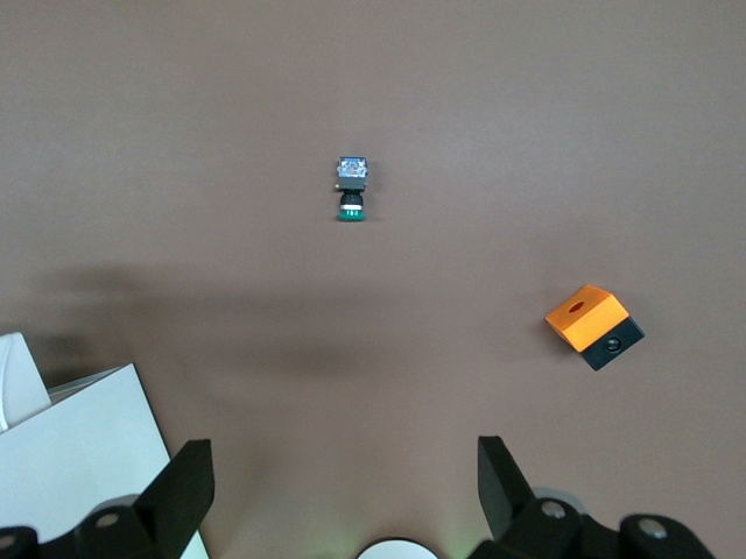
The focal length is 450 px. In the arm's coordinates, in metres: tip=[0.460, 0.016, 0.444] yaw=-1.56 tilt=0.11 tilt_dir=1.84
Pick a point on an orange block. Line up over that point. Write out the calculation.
Orange block: at (591, 311)
Where the gripper would land: (399, 277)
Gap right in the image ≈ 0.226 m
Gap up in the image ≈ -0.028 m
Image right, in the arm's axes = (cos(yaw), sin(yaw)) = (cos(-1.56), sin(-1.56)) = (0.011, -1.000)
Image up, in the arm's axes = (-sin(yaw), cos(yaw)) = (1.000, 0.011)
Move = gap right × image right + gap up × image up = 0.226 × (0.011, -1.000) + (-0.028) × (1.000, 0.011) = (-0.026, -0.226) m
Goal = tip + move = (0.460, 0.016) + (-0.026, -0.226) = (0.434, -0.210) m
Distance to move = √((-0.026)² + (-0.226)²) = 0.227 m
Lined up already (within 0.02 m)? 0.227 ≥ 0.02, so no
